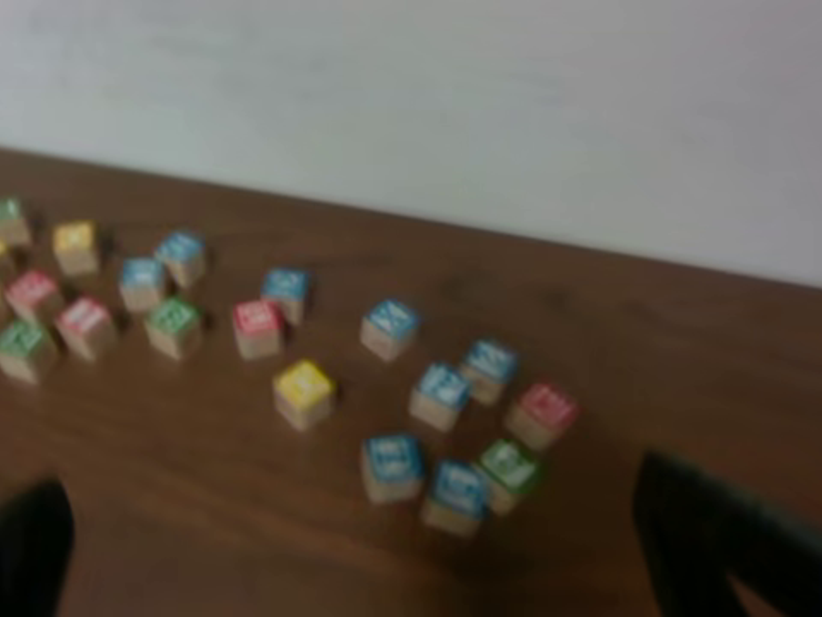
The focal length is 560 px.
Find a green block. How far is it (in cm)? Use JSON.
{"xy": [507, 463], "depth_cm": 35.5}
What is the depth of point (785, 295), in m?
0.517
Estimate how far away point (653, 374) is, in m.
0.447
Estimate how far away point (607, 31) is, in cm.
42.0
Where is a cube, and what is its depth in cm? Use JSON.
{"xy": [302, 384], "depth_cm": 38.9}
